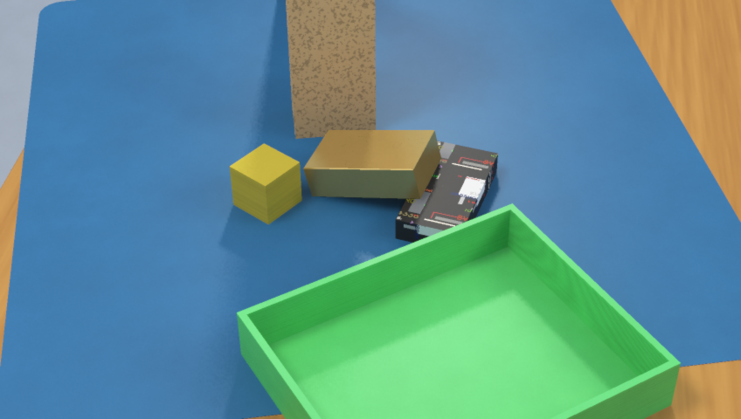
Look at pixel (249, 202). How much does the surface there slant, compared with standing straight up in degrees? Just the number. 0
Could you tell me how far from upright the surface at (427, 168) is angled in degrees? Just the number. 14
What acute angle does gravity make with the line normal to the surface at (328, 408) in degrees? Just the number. 0
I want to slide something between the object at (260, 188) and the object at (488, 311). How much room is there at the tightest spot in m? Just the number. 0.091
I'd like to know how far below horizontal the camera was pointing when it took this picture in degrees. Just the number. 40
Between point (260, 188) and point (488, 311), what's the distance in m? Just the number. 0.159
